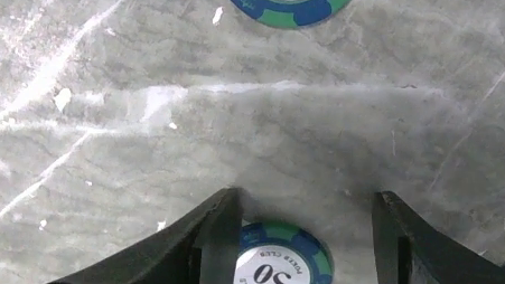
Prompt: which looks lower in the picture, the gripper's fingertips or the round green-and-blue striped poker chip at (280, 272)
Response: the round green-and-blue striped poker chip at (280, 272)

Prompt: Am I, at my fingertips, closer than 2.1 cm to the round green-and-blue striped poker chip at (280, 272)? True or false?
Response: false

